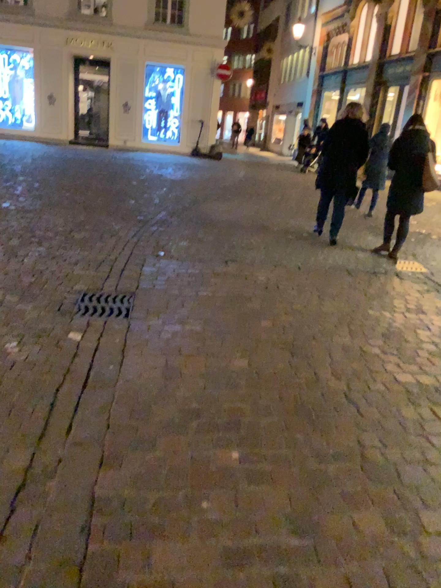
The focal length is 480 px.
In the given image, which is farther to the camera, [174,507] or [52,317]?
[52,317]

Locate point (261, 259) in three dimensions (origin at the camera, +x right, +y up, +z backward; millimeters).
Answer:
(424, 281, -4867)

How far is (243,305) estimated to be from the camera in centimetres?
364

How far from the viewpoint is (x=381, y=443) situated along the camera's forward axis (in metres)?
2.13

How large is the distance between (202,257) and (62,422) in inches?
113

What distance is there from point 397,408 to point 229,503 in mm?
1106

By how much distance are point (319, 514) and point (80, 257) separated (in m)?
3.40

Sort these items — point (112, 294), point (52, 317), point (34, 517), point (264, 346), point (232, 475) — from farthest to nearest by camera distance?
point (112, 294)
point (52, 317)
point (264, 346)
point (232, 475)
point (34, 517)

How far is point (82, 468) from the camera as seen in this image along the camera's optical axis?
1.86 metres

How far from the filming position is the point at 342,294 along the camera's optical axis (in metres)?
4.10

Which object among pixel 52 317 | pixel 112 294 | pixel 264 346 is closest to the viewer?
pixel 264 346

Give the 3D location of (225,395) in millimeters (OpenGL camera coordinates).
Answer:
(27, -536, -2416)

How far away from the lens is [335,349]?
9.96ft

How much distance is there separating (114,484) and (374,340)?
2.07 m

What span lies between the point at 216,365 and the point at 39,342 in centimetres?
104

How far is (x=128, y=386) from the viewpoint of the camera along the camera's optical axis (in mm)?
2453

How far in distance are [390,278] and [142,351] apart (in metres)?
2.89

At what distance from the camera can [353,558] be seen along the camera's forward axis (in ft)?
5.05

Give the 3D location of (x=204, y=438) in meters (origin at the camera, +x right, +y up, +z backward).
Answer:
(-0.07, -0.65, -2.07)

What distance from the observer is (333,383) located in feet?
8.55

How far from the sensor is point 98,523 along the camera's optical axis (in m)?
1.61

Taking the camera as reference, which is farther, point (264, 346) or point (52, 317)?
point (52, 317)

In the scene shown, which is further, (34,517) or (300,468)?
(300,468)
